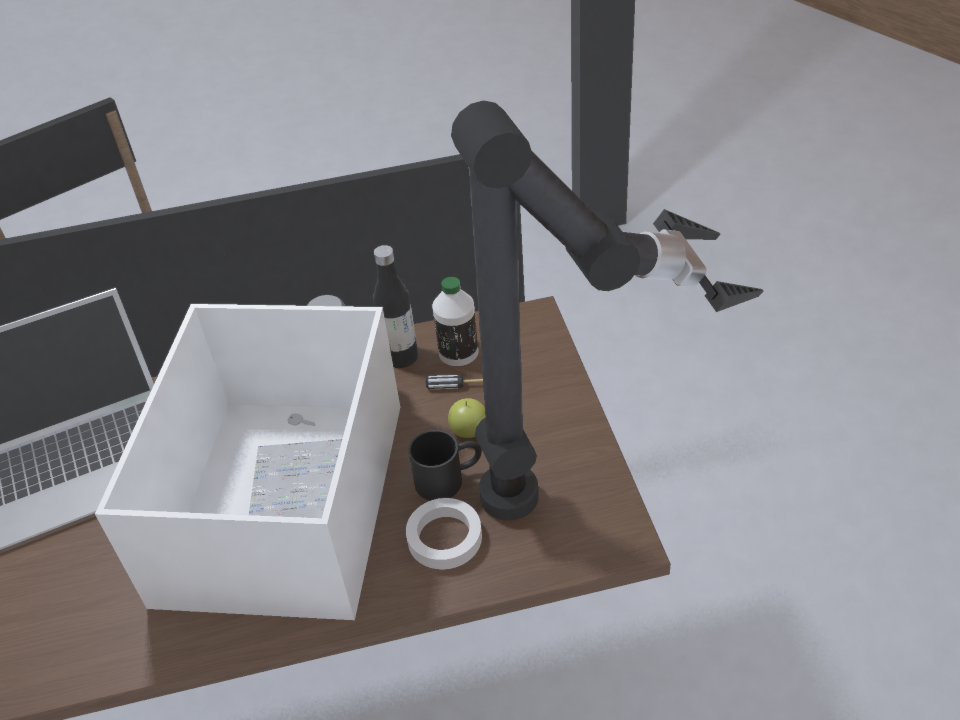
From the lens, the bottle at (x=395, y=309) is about 1.65 m away.
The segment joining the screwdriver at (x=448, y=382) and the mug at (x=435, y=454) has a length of 0.16 m.
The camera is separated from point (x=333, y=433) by 1.64 m.
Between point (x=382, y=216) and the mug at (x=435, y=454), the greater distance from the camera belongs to point (x=382, y=216).
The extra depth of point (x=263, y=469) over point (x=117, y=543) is 0.26 m.
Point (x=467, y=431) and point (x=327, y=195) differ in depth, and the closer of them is point (x=467, y=431).
